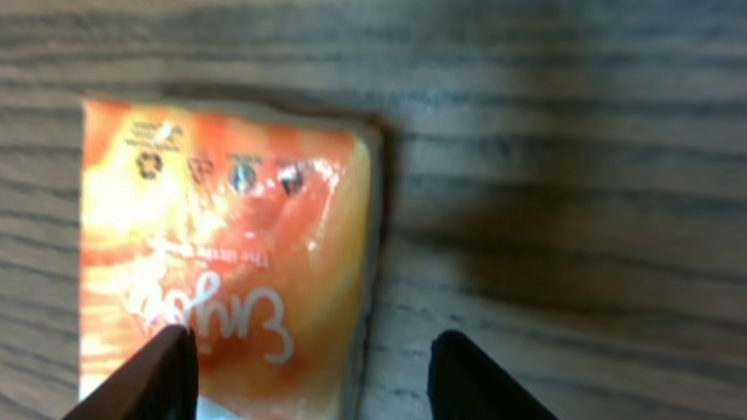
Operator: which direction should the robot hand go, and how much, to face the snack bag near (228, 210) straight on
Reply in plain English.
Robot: Move 1.5 cm to the left and 2.3 cm up to align with the snack bag.
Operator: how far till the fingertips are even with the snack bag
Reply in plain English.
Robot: 0.8 cm.
